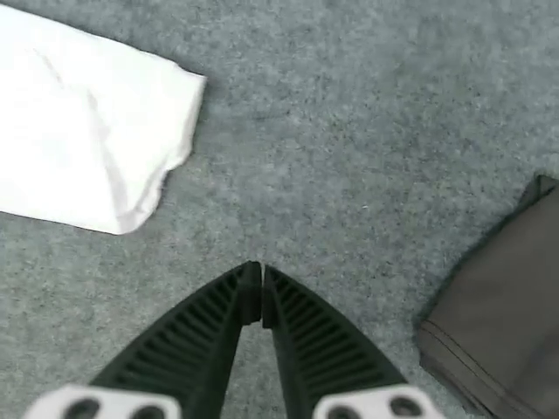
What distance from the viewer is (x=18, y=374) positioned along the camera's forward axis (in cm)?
26.9

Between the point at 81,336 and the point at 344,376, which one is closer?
the point at 344,376

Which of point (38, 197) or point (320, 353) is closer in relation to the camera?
point (320, 353)

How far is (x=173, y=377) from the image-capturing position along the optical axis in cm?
8.2

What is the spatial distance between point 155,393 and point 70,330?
0.235m

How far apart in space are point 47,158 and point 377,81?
234 millimetres

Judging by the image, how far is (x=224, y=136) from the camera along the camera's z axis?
278 millimetres

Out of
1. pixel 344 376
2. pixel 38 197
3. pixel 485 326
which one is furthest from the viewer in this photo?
pixel 485 326

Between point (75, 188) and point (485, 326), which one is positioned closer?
point (75, 188)

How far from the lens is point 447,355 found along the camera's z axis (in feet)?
0.903

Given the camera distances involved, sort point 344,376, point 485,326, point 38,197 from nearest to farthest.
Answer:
1. point 344,376
2. point 38,197
3. point 485,326

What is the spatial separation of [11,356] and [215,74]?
0.239 m

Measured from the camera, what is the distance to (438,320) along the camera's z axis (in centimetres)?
28.2

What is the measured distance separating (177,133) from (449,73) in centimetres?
20.4

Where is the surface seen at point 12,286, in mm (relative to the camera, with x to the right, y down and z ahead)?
(-185, 52, 266)

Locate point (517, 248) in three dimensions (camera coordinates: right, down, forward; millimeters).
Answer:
(170, 28, 293)

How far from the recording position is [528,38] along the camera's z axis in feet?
0.995

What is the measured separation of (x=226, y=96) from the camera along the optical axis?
0.277 meters

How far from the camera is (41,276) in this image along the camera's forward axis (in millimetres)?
268

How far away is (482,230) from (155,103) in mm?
259

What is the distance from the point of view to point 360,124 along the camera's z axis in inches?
11.44

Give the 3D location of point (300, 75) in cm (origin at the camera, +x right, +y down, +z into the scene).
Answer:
(0.9, -9.6, 28.2)

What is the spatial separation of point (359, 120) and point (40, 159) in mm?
220
